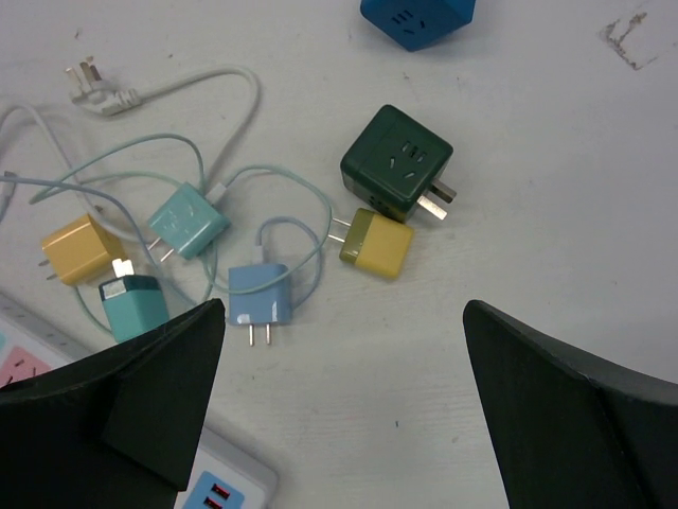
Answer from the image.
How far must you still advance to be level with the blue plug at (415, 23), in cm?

Roughly 25 cm ahead of the tips.

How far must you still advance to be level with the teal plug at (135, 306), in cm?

Roughly 8 cm ahead of the tips.

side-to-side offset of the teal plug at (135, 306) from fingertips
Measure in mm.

Something like 147 mm left.

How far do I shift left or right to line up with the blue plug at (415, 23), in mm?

Looks like 51 mm right.

